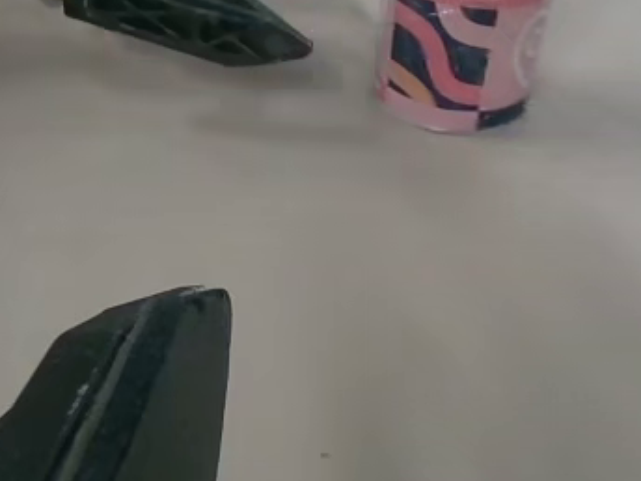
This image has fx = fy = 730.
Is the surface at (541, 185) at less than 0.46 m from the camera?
yes
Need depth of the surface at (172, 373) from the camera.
roughly 0.076 m
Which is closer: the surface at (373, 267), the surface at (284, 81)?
the surface at (373, 267)
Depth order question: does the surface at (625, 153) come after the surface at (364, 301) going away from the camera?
yes
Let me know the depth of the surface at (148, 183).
roughly 0.256 m
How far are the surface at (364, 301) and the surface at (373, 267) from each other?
roughly 0.016 m
